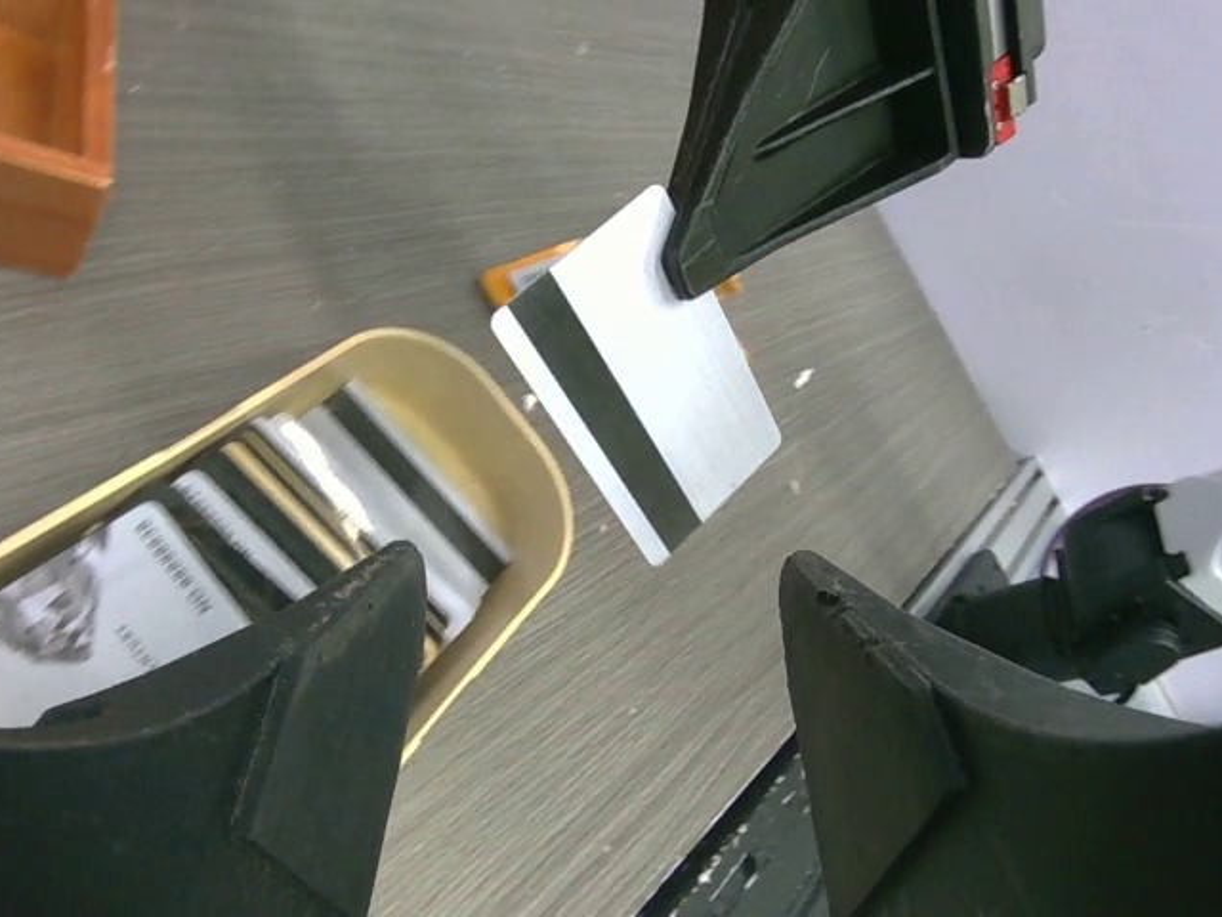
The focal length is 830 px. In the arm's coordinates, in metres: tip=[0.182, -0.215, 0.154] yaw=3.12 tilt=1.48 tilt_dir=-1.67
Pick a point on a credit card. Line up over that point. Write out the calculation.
Credit card: pixel (627, 354)
Spot straight below the gripper: (289, 726)
Error right in the image ≈ 0.015 m
Error up in the image ≈ 0.061 m
Image right, in the arm's axes = (cos(yaw), sin(yaw)) = (cos(3.12), sin(3.12)) = (-1.000, 0.022)
Image up, in the arm's axes = (-sin(yaw), cos(yaw)) = (-0.022, -1.000)
Move = error right × image right + error up × image up = 0.015 × (-1.000, 0.022) + 0.061 × (-0.022, -1.000) = (-0.016, -0.061) m
Target = tip + move = (0.182, -0.215) + (-0.016, -0.061) = (0.166, -0.276) m
Length of the move = √((-0.016)² + (-0.061)²) = 0.063 m
Lined up already (within 0.02 m)? 0.063 ≥ 0.02, so no
